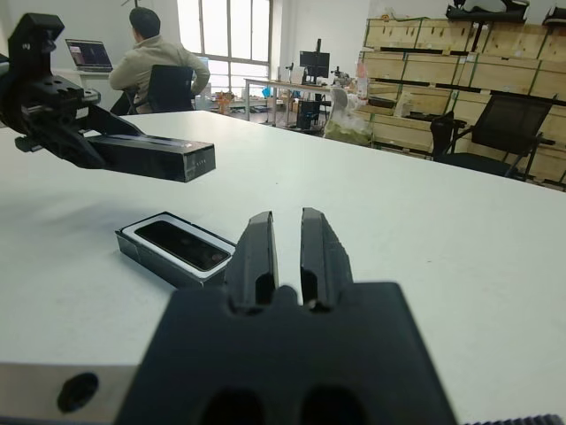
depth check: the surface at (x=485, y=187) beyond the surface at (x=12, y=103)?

Yes

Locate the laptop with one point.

(x=87, y=54)

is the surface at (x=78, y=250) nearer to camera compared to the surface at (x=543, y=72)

Yes

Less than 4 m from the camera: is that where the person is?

Yes

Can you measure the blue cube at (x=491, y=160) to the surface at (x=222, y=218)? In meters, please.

Can't see any blue cube

